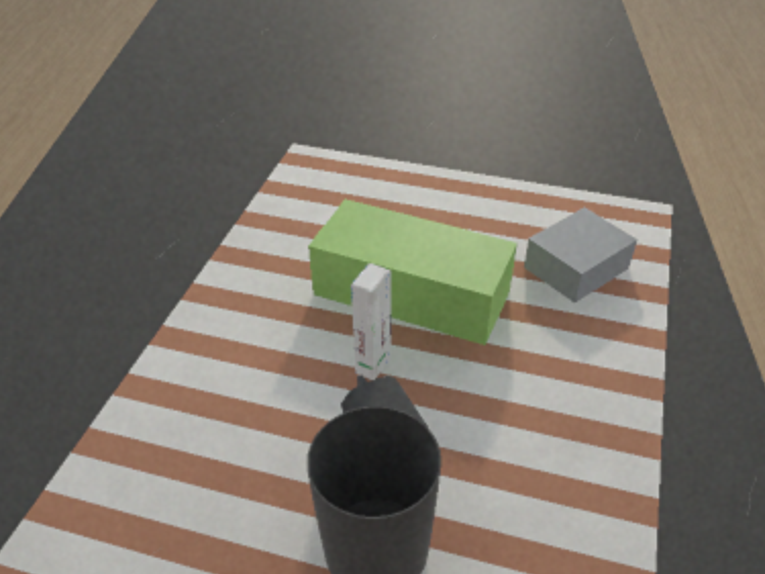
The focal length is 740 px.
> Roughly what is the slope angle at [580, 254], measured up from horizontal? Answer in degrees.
0 degrees
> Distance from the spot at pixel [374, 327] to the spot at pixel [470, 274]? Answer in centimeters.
8.5 cm
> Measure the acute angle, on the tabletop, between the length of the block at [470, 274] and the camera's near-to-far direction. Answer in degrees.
66 degrees
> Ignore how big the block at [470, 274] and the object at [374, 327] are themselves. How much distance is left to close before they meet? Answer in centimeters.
3.8 cm
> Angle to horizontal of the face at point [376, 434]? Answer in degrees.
88 degrees
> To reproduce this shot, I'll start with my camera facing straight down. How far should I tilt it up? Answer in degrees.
48 degrees
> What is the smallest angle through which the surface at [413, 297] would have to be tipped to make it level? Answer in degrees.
90 degrees
